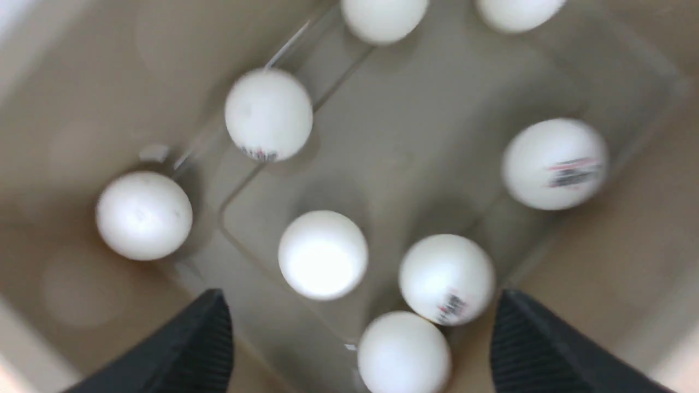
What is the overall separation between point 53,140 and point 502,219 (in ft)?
0.643

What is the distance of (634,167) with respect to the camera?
0.779 ft

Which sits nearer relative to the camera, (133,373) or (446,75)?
(133,373)

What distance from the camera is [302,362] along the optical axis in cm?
24.0

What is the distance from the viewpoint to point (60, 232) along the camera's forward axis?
0.665 feet

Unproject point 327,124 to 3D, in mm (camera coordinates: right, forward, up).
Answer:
(-12, 254, 41)

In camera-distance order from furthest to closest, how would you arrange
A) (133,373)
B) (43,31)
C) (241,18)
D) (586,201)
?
(586,201)
(241,18)
(43,31)
(133,373)

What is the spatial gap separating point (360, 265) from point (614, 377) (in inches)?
5.52

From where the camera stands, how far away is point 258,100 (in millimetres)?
213

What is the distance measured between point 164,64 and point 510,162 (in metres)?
0.151

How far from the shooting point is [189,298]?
0.800 feet

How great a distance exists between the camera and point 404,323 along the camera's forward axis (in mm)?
214

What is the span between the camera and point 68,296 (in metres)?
0.185

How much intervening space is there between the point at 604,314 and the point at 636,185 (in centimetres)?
7.9

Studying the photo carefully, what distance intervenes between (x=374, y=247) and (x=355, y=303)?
0.029 m

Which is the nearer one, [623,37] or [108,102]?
[108,102]

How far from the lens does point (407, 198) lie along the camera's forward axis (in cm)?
24.7

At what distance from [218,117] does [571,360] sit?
204mm

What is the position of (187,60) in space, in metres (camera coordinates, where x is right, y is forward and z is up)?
(-0.068, 0.205, 0.059)

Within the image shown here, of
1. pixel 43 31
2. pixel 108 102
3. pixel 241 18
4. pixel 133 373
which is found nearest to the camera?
pixel 133 373

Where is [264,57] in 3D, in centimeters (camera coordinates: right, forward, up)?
(-4.2, 23.9, 7.1)

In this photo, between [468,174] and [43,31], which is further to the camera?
[468,174]

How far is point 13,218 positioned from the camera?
0.182 meters
